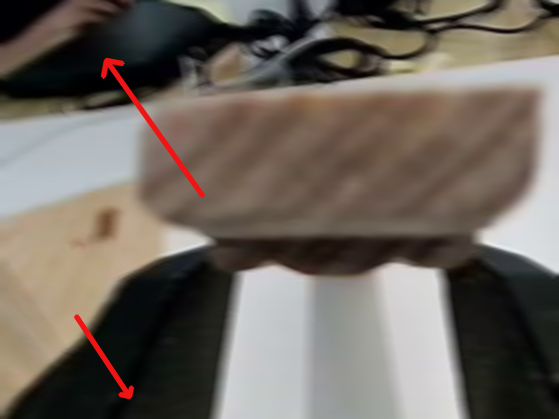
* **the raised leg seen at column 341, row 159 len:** 5.2 centimetres
